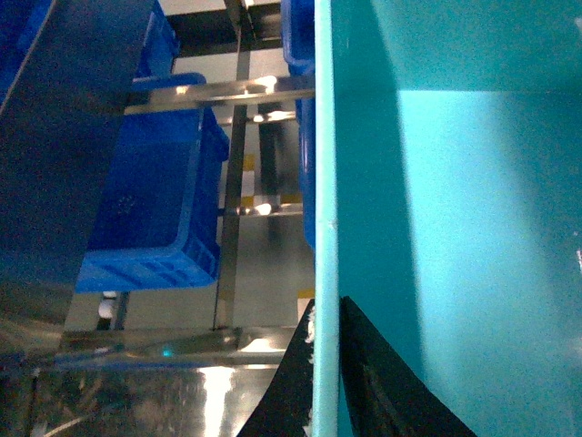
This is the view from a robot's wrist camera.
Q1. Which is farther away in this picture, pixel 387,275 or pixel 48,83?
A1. Pixel 48,83, I'd say.

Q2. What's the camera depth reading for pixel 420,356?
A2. Estimated at 14.8 centimetres.

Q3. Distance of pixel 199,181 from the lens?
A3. Close to 57.4 centimetres.

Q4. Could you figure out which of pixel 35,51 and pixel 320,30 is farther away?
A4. pixel 35,51

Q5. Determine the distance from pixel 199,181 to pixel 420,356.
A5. About 48.6 centimetres apart.

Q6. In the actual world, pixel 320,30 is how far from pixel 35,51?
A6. approx 23.6 centimetres

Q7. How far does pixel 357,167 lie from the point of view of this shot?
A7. Somewhere near 17.5 centimetres.

